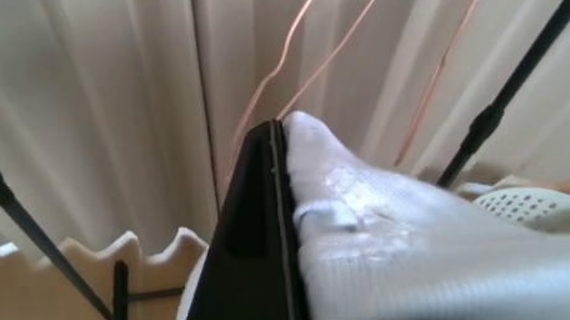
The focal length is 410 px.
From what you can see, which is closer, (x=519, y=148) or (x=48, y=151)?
(x=48, y=151)

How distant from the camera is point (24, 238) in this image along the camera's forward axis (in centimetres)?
124.0

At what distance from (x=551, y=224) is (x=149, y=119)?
46.43 inches

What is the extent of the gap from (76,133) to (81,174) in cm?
16.5

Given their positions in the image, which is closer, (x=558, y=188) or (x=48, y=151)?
(x=48, y=151)

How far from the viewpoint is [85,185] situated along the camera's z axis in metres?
1.079

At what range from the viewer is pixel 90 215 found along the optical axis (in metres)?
1.200

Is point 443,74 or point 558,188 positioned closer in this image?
point 443,74

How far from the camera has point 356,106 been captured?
3.367 ft

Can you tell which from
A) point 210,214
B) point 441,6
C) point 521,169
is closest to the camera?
point 441,6

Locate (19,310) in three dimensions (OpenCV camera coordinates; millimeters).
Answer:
(-817, 466, 1208)

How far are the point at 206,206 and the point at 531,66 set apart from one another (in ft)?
2.770

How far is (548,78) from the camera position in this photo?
1.047 metres

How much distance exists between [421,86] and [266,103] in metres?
0.385

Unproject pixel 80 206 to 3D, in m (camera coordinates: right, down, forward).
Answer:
(-0.593, 0.137, 1.153)

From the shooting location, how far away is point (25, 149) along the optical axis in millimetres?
933

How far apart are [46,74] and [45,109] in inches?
3.96

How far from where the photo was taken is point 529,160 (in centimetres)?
140.5

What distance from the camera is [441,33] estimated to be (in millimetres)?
889

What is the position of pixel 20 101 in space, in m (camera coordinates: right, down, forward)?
(-0.551, -0.121, 0.812)

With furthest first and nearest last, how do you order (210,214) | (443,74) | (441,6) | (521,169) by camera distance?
(521,169), (210,214), (443,74), (441,6)

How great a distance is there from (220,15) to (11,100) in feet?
1.577

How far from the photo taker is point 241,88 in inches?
35.04
